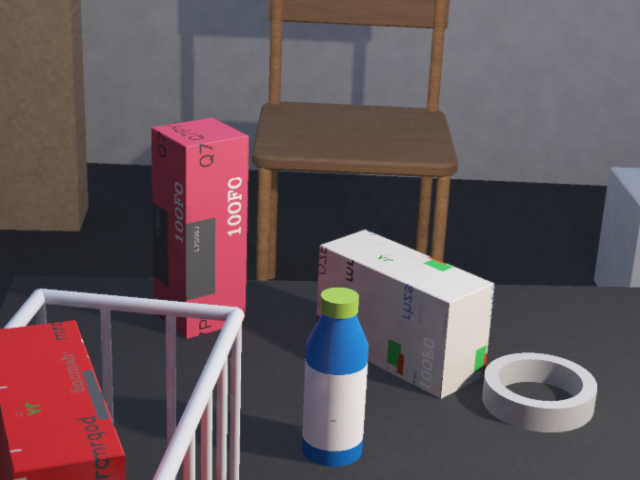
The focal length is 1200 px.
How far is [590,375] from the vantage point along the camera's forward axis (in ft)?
3.575

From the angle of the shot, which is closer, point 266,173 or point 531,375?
point 531,375

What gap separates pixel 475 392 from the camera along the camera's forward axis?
1101mm

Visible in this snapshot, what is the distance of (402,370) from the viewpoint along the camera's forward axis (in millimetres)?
1115

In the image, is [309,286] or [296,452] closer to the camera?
[296,452]

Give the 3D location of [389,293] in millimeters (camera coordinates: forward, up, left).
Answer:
(1102, -49, -63)

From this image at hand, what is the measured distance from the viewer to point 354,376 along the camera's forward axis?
953mm

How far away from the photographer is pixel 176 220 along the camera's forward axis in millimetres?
1141

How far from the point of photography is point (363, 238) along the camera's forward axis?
1.174 m

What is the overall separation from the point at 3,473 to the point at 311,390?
0.340 m

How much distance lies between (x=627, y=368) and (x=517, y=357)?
0.395 ft

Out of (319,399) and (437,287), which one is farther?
(437,287)

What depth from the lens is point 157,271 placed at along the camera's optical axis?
3.926 ft

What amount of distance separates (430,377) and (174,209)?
0.944 feet

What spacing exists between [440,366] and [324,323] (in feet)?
0.570

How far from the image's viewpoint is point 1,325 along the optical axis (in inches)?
46.72

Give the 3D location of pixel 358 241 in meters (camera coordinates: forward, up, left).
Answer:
(1.167, -0.001, -0.038)
